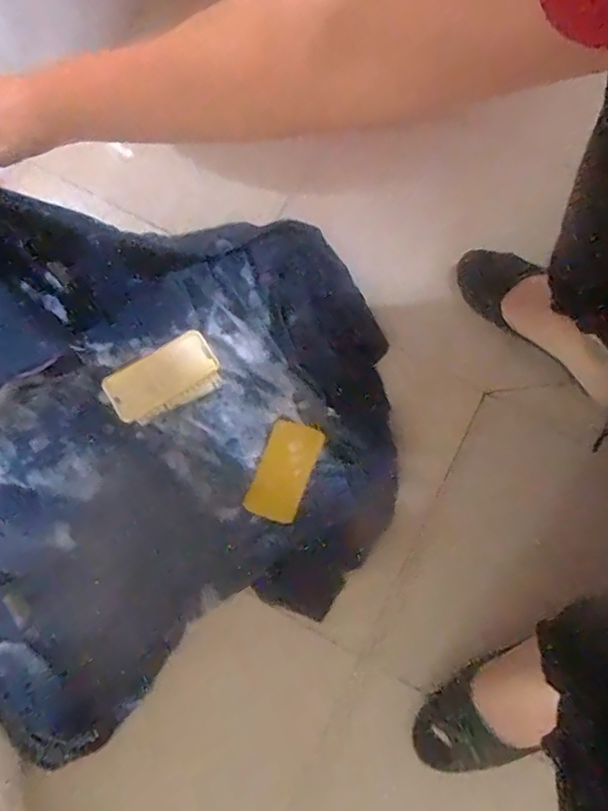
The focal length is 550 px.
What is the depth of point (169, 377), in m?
0.539
